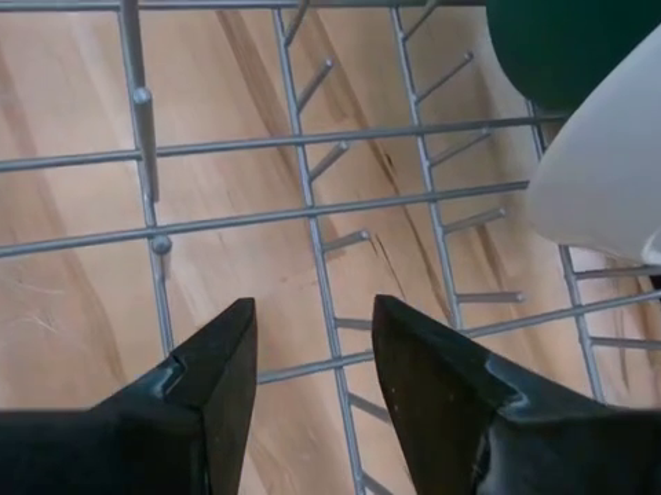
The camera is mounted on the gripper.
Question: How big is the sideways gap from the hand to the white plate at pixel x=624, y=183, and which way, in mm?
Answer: 89 right

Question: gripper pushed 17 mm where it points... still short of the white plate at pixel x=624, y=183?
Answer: yes

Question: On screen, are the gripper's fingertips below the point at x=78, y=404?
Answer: no

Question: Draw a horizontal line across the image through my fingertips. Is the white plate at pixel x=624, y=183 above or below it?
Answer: above

